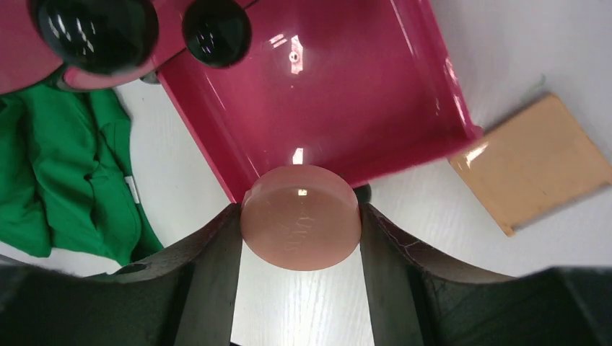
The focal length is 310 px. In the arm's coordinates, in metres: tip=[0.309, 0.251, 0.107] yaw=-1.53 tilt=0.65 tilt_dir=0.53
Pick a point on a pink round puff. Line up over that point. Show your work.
Pink round puff: pixel (301, 216)
Where the gripper would land: (301, 209)
Offset right in the picture ≈ 0.005 m
Offset up in the picture ≈ 0.004 m
Picture right, in the arm's axes = (cos(yaw), sin(yaw)) = (cos(-1.53), sin(-1.53)) = (0.041, -0.999)
Picture up, in the arm's axes = (-sin(yaw), cos(yaw)) = (0.999, 0.041)
Move = offset right * picture right + offset up * picture up = 0.005 * (0.041, -0.999) + 0.004 * (0.999, 0.041) = (0.004, -0.005) m
Goal = tip + move = (0.309, 0.251) + (0.004, -0.005) = (0.313, 0.246) m
Distance to move = sqrt(0.004^2 + (-0.005)^2) = 0.006 m
Lined up to begin with (within 0.02 m)? 0.006 < 0.02, so yes
